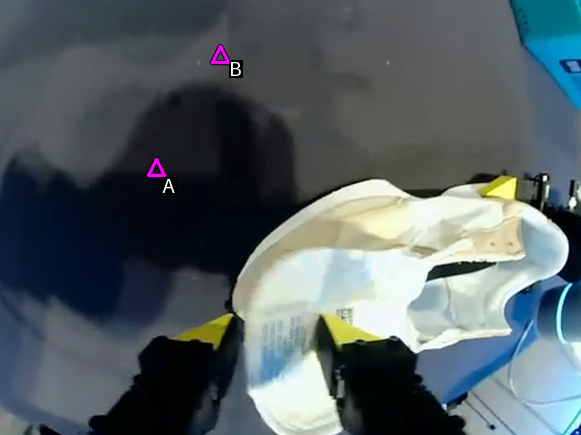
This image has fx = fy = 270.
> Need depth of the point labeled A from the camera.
6.3 inches
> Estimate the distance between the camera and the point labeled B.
6.0 inches
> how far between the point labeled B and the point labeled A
3.5 inches
